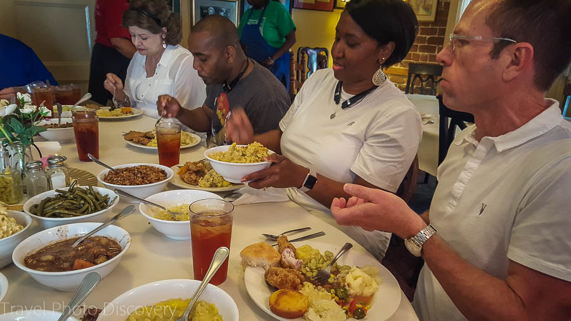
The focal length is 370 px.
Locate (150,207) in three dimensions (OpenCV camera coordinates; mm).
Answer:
(-428, 150, 1185)

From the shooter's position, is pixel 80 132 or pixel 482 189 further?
pixel 80 132

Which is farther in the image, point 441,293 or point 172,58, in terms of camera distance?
point 172,58

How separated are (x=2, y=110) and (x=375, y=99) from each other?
144cm

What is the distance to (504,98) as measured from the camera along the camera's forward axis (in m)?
1.00

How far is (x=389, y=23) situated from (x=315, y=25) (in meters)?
5.03

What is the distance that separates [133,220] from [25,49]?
2963 mm

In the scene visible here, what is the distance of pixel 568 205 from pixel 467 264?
0.26 metres

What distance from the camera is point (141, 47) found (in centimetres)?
300

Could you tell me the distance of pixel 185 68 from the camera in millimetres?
2984

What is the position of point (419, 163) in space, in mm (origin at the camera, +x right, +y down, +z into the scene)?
(1080, 28, 3006)

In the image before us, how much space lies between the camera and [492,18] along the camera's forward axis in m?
0.98

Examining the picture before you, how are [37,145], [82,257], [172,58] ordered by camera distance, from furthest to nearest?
1. [172,58]
2. [37,145]
3. [82,257]

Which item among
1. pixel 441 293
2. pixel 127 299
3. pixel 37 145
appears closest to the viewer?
pixel 127 299

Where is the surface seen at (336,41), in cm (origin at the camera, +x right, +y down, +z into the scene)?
(25, -58, 181)

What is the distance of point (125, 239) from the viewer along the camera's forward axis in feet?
3.14

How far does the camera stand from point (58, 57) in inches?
180

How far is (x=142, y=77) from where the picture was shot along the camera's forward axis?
10.5ft

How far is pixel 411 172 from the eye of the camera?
1.64 metres

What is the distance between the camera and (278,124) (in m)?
2.26

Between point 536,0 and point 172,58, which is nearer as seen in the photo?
point 536,0

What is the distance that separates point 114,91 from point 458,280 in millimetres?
2786

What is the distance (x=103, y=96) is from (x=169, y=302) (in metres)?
3.91
